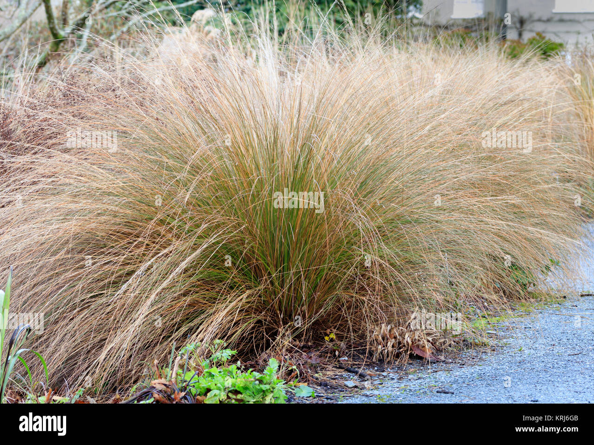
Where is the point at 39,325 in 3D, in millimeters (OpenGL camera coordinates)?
(-1330, -530, -2838)

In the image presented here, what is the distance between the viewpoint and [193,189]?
293cm

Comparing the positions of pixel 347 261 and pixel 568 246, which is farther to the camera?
pixel 568 246

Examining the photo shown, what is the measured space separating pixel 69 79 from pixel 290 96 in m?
2.15

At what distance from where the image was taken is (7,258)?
120 inches

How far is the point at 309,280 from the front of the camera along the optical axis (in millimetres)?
2869

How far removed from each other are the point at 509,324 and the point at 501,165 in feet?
3.99

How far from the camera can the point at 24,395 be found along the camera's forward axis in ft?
9.41

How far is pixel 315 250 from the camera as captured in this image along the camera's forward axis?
2.84 m

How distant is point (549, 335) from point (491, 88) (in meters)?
2.33

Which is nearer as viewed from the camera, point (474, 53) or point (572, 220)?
point (572, 220)

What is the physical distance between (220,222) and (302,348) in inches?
30.6

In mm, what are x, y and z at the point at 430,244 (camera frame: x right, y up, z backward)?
(718, -119, -2955)

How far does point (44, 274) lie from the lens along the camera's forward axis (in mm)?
2891

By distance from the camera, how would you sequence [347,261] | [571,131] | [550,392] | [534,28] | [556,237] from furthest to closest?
[534,28], [571,131], [556,237], [347,261], [550,392]

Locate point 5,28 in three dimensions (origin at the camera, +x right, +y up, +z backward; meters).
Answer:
(-4.71, 3.14, -8.87)

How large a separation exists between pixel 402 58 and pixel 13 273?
329 cm

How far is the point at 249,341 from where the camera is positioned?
9.54 feet

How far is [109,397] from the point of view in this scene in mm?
2679

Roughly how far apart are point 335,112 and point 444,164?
27.8 inches

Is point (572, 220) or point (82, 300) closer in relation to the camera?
point (82, 300)

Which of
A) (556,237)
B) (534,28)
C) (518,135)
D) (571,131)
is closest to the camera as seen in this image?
(556,237)

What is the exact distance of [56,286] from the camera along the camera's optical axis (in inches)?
113
